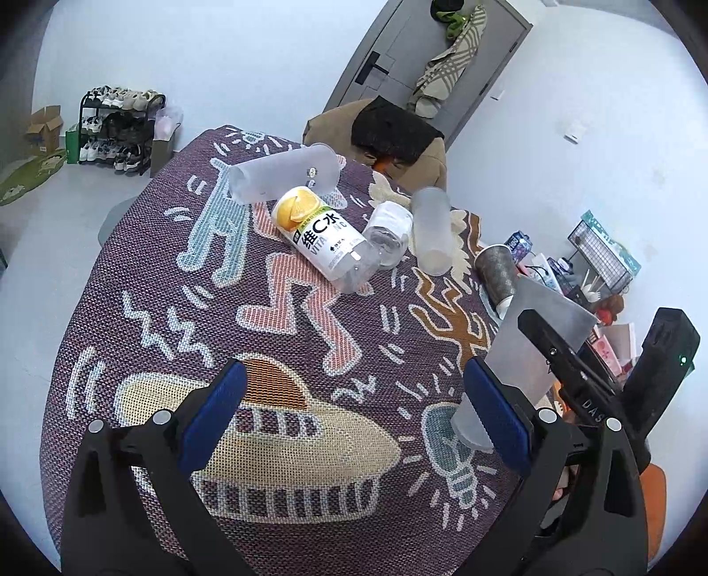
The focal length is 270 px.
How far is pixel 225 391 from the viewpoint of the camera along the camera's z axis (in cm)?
8.9

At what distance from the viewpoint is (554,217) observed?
3.104 ft

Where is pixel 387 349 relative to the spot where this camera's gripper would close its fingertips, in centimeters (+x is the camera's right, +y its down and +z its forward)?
(3.7, 3.7, 15.9)

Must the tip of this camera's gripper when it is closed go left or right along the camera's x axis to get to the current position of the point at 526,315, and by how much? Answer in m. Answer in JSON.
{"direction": "right", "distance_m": 0.127}

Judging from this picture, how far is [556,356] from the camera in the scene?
0.468 ft

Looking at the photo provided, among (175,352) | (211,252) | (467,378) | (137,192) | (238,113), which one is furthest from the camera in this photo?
(238,113)

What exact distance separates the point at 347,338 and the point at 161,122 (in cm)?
177.1

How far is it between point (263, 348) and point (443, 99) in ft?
5.599

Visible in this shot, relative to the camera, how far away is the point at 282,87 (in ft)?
4.208

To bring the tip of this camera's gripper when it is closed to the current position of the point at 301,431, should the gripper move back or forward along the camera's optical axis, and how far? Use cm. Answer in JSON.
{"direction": "forward", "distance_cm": 5.7}

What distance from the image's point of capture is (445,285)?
44.1 centimetres

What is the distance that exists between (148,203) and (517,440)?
0.357 m

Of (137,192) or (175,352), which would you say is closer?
(175,352)

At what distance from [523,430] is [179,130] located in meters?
2.028

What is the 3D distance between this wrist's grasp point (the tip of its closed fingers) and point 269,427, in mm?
107

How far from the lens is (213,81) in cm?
113.8

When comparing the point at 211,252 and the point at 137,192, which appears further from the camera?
the point at 137,192

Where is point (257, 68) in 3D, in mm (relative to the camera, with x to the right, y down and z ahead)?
(-567, -1263, 1152)

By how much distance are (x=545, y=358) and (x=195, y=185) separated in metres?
0.427

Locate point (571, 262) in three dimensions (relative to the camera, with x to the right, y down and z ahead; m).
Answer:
(0.866, -0.083, 0.827)

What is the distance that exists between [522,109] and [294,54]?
136.1 cm

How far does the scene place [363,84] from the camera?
4.373 ft

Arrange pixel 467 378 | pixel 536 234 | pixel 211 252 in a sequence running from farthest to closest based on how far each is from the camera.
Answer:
pixel 536 234 > pixel 211 252 > pixel 467 378

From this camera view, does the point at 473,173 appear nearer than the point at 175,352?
No

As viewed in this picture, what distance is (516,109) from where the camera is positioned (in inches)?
45.65

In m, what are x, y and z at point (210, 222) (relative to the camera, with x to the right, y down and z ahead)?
(-0.170, -0.072, 0.284)

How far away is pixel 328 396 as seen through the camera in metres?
0.218
